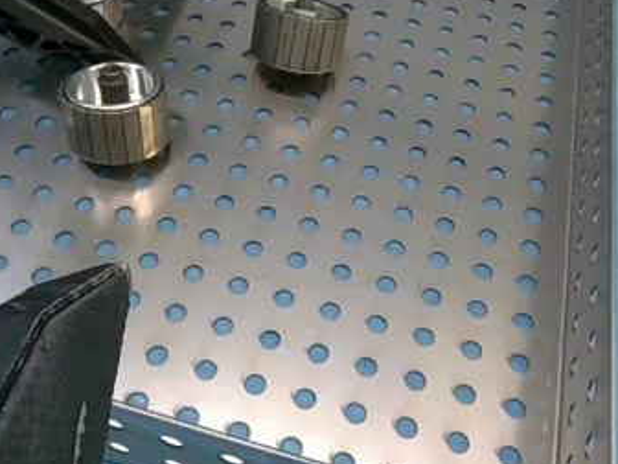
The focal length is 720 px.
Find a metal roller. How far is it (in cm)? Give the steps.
Location: (298, 30)
Edge pixels: (253, 26), (344, 41)
Size in the image = √((344 − 253)² + (41 − 26)²) = 92 px
Real size ≈ 3.3 cm
Distance from the camera = focal length × real size ÷ size in the image = 720 × 3.3 ÷ 92 = 25.8 cm
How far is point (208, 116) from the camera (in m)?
0.262
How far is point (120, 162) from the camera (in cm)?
23.3
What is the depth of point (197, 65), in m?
0.280
